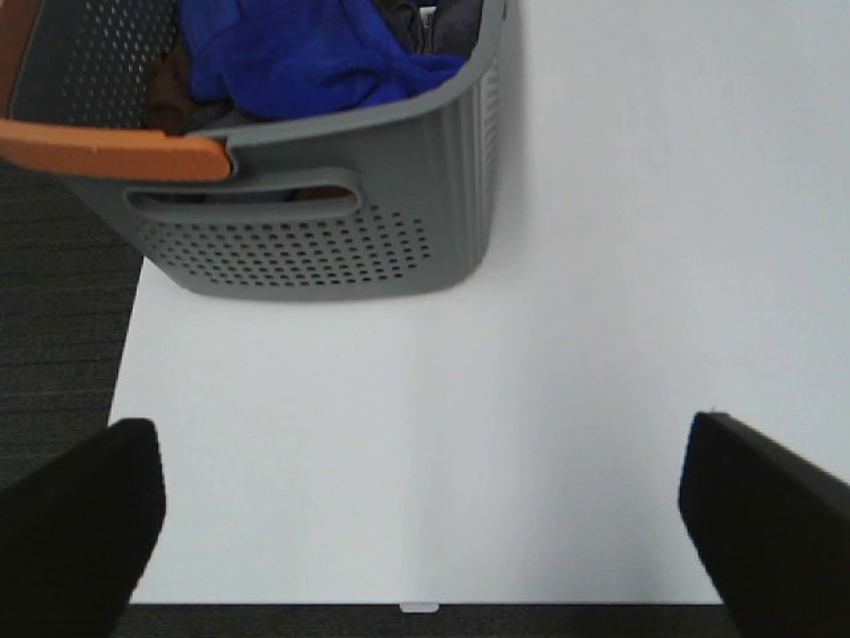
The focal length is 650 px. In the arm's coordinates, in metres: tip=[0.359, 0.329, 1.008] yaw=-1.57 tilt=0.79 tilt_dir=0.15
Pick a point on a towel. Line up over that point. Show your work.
Towel: pixel (299, 52)
Spot straight below the gripper: (483, 545)
Offset right in the picture ≈ -0.117 m
Offset up in the picture ≈ 0.316 m
Picture right, in the arm's axes = (cos(yaw), sin(yaw)) = (cos(-1.57), sin(-1.57)) = (0.001, -1.000)
Picture up, in the arm's axes = (-sin(yaw), cos(yaw)) = (1.000, 0.001)
Move = offset right × picture right + offset up × picture up = -0.117 × (0.001, -1.000) + 0.316 × (1.000, 0.001) = (0.316, 0.117) m
Target = tip + move = (0.359, 0.329) + (0.316, 0.117) = (0.675, 0.446) m
Distance to move = √(0.316² + 0.117²) = 0.337 m
Lined up before moving (within 0.02 m)? 0.337 ≥ 0.02, so no
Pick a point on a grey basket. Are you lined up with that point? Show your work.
Grey basket: pixel (332, 227)
Spot straight below the gripper: (483, 545)
Offset right in the picture ≈ -0.074 m
Offset up in the picture ≈ 0.156 m
Picture right, in the arm's axes = (cos(yaw), sin(yaw)) = (cos(-1.57), sin(-1.57)) = (0.001, -1.000)
Picture up, in the arm's axes = (-sin(yaw), cos(yaw)) = (1.000, 0.001)
Move = offset right × picture right + offset up × picture up = -0.074 × (0.001, -1.000) + 0.156 × (1.000, 0.001) = (0.156, 0.074) m
Target = tip + move = (0.359, 0.329) + (0.156, 0.074) = (0.515, 0.403) m
Distance to move = √(0.156² + 0.074²) = 0.173 m
Lined up (within 0.02 m)? 0.173 ≥ 0.02, so no
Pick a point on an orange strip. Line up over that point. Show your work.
Orange strip: pixel (114, 149)
Spot straight below the gripper: (483, 545)
Offset right in the picture ≈ -0.149 m
Offset up in the picture ≈ 0.151 m
Picture right, in the arm's axes = (cos(yaw), sin(yaw)) = (cos(-1.57), sin(-1.57)) = (0.001, -1.000)
Picture up, in the arm's axes = (-sin(yaw), cos(yaw)) = (1.000, 0.001)
Move = offset right × picture right + offset up × picture up = -0.149 × (0.001, -1.000) + 0.151 × (1.000, 0.001) = (0.151, 0.149) m
Target = tip + move = (0.359, 0.329) + (0.151, 0.149) = (0.510, 0.478) m
Distance to move = √(0.151² + 0.149²) = 0.212 m
Lined up before moving (within 0.02 m)? 0.212 ≥ 0.02, so no
